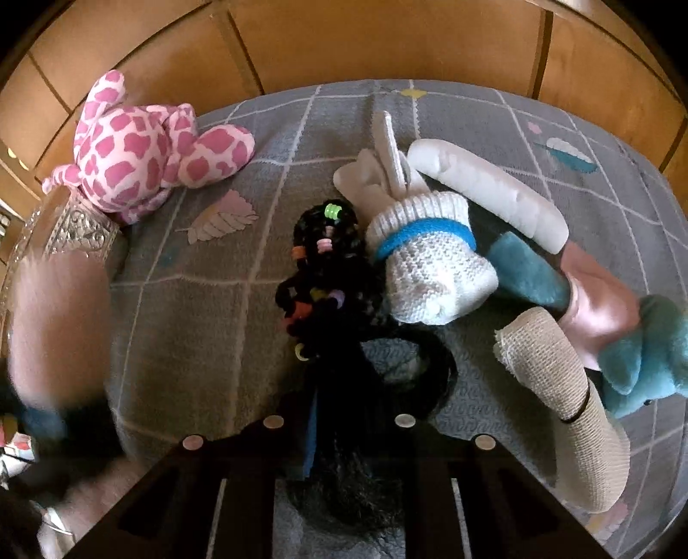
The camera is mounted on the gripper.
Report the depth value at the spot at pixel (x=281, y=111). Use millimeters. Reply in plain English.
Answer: Relative to the camera, the spot at pixel (x=281, y=111) sits at a depth of 219 mm.
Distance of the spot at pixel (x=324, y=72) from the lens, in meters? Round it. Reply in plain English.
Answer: The spot at pixel (x=324, y=72) appears at a camera distance of 0.24 m.
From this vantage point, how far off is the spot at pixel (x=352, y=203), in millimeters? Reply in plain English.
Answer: In this image, the depth of the spot at pixel (x=352, y=203) is roughly 152 mm.
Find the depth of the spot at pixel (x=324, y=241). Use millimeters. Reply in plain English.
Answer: The camera is separated from the spot at pixel (x=324, y=241) by 110 mm.
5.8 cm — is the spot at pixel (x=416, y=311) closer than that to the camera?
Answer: Nope
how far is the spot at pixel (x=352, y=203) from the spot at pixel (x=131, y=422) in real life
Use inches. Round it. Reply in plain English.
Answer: A straight line from the spot at pixel (x=131, y=422) to the spot at pixel (x=352, y=203) would be 8 in long.
